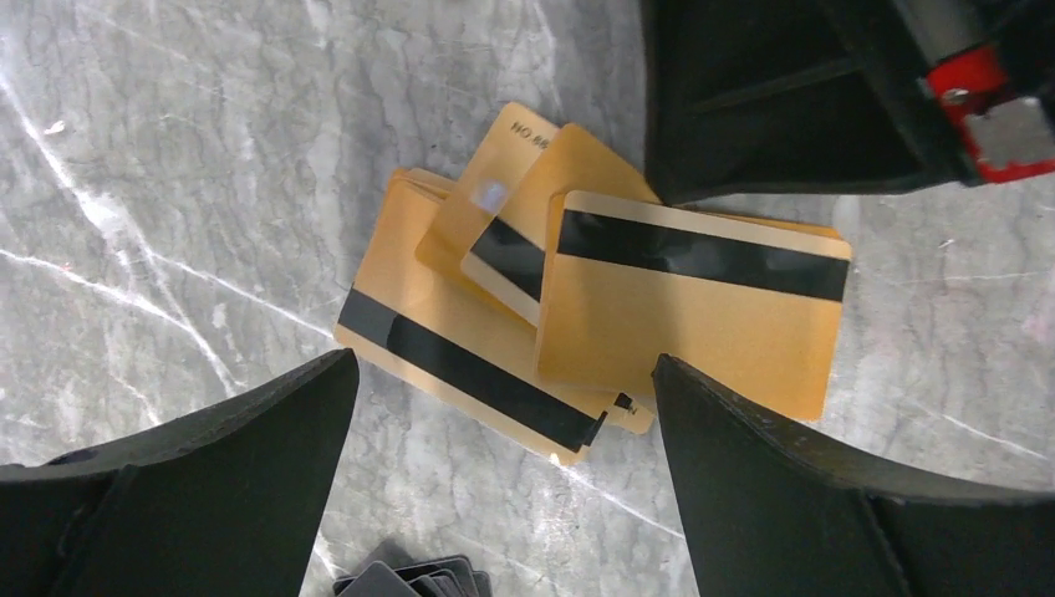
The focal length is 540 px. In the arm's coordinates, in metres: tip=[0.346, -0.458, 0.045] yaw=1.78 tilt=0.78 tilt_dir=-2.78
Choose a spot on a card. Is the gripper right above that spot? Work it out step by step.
Card: at (708, 289)
Spot straight below the gripper: (511, 355)
Offset right in the image ≈ 0.056 m
Offset up in the image ≈ 0.022 m
Image right, in the arm's axes = (cos(yaw), sin(yaw)) = (cos(1.78), sin(1.78)) = (-0.208, 0.978)
Image up, in the arm's axes = (-sin(yaw), cos(yaw)) = (-0.978, -0.208)
Move = offset right × image right + offset up × image up = 0.056 × (-0.208, 0.978) + 0.022 × (-0.978, -0.208) = (-0.033, 0.050) m
Goal = tip + move = (0.346, -0.458) + (-0.033, 0.050) = (0.313, -0.408) m
Length of the move = √((-0.033)² + 0.050²) = 0.060 m
Lined up (within 0.02 m)? 0.060 ≥ 0.02, so no
